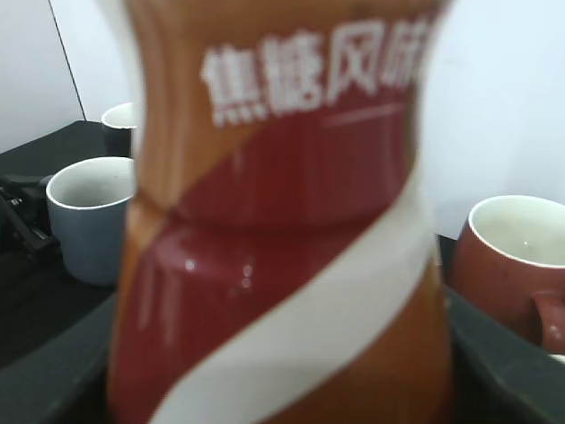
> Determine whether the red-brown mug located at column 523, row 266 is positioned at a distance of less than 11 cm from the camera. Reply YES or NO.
NO
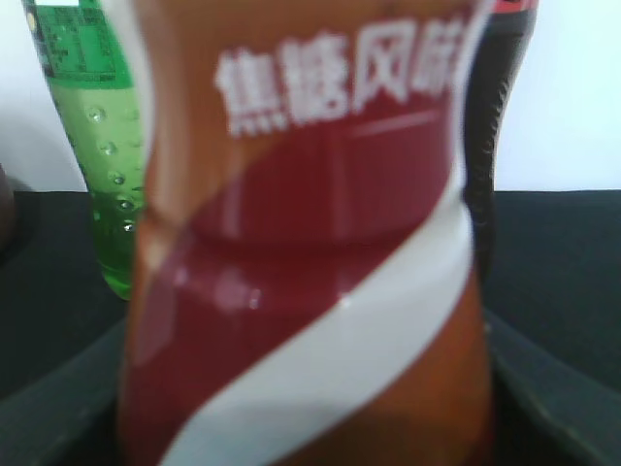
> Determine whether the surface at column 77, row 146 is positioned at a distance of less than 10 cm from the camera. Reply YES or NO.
NO
